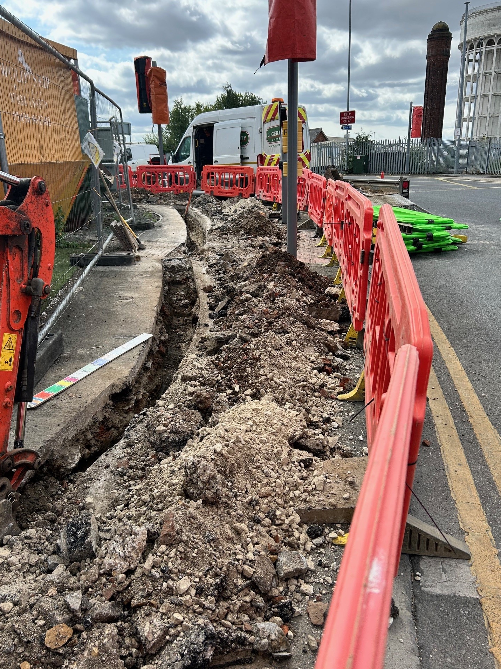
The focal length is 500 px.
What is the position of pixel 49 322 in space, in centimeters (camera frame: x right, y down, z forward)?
(-193, -11, 483)

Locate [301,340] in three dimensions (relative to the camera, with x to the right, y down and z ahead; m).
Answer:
(0.48, 0.06, 4.71)

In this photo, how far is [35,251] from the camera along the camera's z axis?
2.97m

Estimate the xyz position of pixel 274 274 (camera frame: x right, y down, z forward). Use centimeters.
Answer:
(31, -76, 647)

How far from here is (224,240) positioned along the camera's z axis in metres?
10.7

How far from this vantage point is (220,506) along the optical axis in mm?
2593

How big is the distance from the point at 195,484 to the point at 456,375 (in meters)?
2.65

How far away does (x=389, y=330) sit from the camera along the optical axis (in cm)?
258

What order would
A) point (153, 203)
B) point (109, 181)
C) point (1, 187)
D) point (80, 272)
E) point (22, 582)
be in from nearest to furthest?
point (22, 582) → point (1, 187) → point (80, 272) → point (109, 181) → point (153, 203)

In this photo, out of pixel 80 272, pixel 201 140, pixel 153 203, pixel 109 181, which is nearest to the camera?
pixel 80 272

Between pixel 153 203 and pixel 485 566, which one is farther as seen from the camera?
pixel 153 203

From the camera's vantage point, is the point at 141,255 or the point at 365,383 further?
the point at 141,255

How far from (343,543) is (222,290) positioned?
5.07 meters

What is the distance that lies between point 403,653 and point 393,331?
1.35 meters

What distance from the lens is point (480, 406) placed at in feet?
12.5

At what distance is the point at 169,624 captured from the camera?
2.05m

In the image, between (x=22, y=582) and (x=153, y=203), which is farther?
(x=153, y=203)

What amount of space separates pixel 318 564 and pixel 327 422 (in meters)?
1.31

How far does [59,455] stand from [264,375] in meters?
1.63

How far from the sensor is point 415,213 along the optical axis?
10.2 m

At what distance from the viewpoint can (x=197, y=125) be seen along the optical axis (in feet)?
72.3

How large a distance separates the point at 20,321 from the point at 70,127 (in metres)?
4.69

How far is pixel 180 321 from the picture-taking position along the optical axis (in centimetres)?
743
